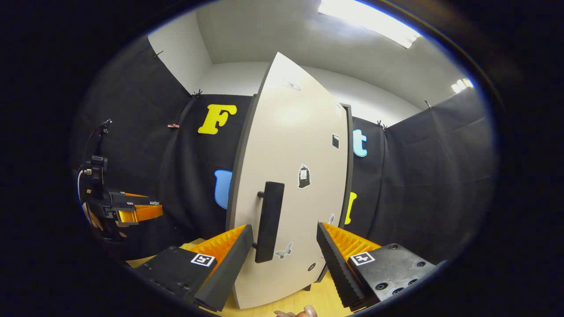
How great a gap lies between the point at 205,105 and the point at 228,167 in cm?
80.7

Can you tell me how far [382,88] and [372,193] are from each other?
177.4 cm

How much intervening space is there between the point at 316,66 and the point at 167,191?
2.359 m

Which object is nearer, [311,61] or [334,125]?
[334,125]

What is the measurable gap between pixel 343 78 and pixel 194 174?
6.983ft

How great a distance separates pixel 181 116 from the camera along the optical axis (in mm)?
1101

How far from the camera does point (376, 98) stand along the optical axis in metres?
1.394

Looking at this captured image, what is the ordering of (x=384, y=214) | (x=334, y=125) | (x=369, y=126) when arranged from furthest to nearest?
1. (x=369, y=126)
2. (x=384, y=214)
3. (x=334, y=125)

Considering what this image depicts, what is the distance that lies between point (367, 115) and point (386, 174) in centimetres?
76.6

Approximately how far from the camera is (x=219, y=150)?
3.354 feet

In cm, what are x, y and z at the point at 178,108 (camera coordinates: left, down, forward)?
(109.5, -62.9, 107.7)

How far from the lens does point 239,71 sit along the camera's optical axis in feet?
4.925

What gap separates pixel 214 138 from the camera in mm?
1055

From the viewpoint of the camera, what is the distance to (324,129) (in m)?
0.347

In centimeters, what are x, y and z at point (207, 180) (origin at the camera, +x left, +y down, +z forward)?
(56.4, 15.5, 94.0)

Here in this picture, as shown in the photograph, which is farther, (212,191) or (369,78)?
(369,78)

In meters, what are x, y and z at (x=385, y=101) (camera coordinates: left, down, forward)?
(-1.413, -0.943, 1.387)

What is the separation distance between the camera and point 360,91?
4.652 ft

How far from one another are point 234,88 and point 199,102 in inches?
18.81

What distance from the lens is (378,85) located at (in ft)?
4.700

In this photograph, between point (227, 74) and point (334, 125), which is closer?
point (334, 125)

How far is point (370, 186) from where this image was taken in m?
1.023

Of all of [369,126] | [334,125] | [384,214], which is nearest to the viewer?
[334,125]
